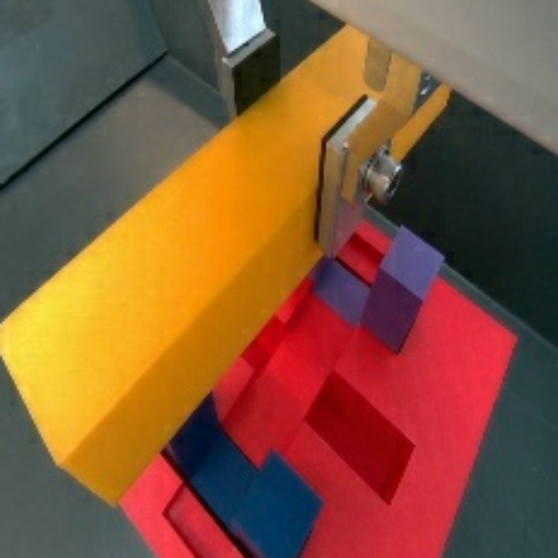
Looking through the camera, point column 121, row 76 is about 443 mm away.
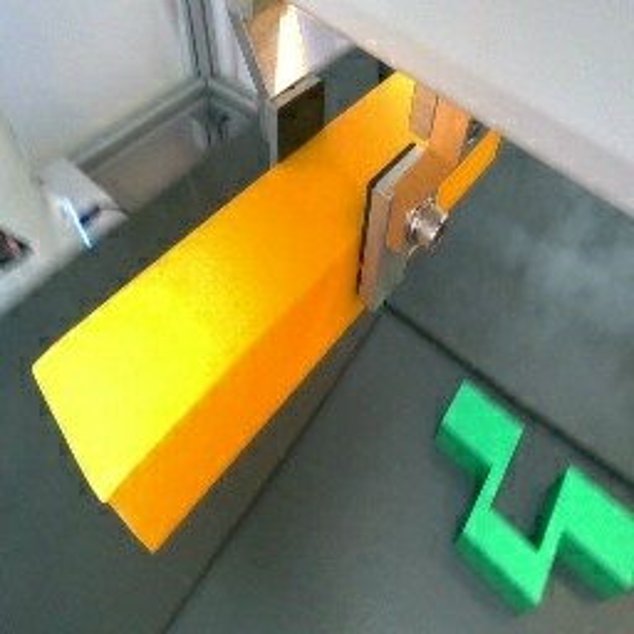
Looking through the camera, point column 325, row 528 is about 337 mm away.
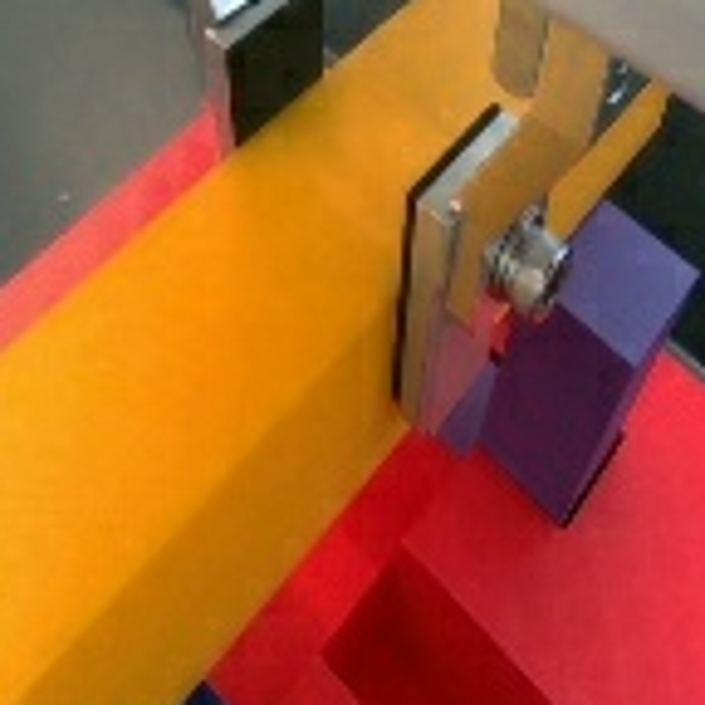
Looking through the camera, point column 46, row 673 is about 88 mm away.
